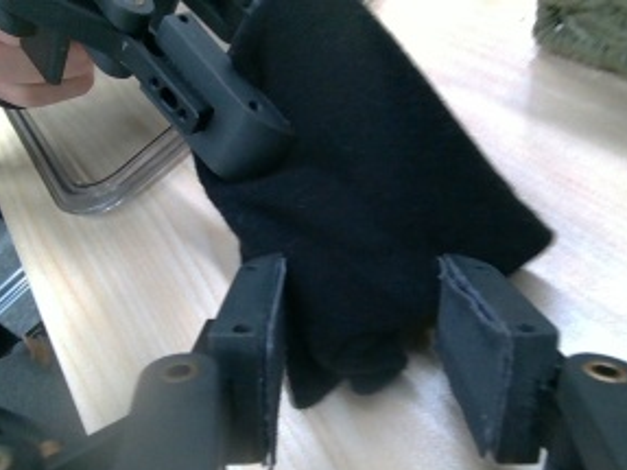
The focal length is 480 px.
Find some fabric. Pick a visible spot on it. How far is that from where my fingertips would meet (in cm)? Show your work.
Where the fingertips would meet: pixel (357, 288), depth ≈ 11.2 cm
Fabric: pixel (383, 195), depth ≈ 11.3 cm
Ahead = object depth − fingertip depth = 11.3 − 11.2 = 0.1 cm
Right of the fingertips ≈ 0.6 cm
Down from the fingertips ≈ -2.2 cm
Distance = √(ahead² + right² + down²) = √(0.1² + 0.6² + (-2.2)²) = 2.3 cm
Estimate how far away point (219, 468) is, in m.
0.054
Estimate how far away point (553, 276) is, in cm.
12.5
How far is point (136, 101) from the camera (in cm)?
23.9
